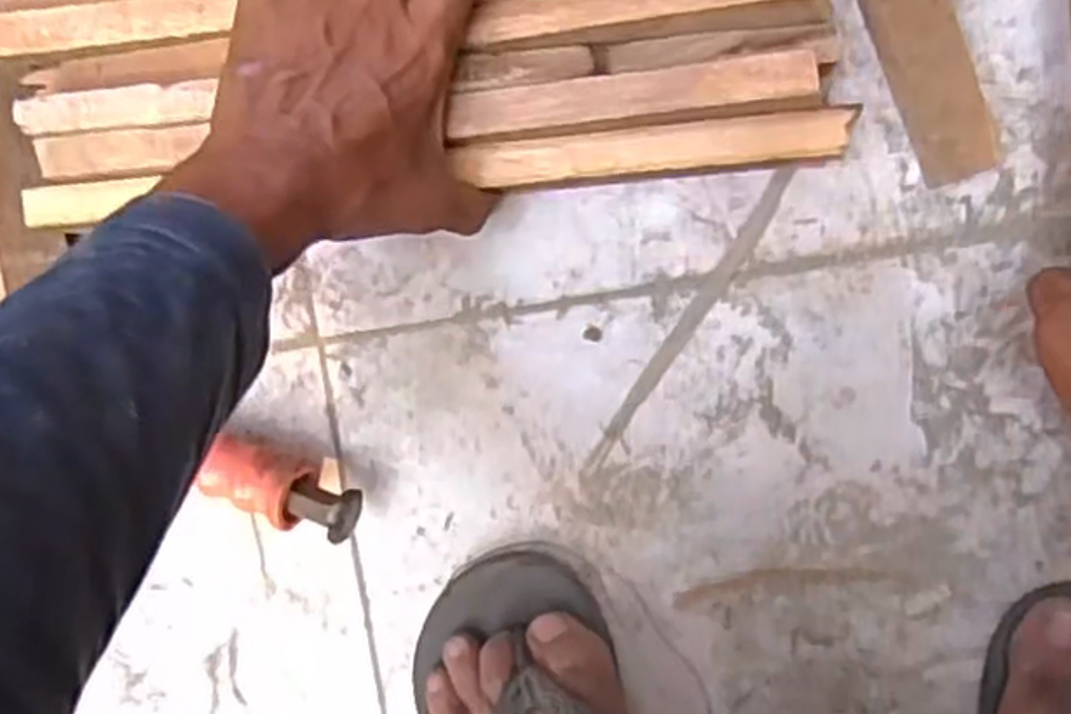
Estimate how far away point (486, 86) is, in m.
0.446
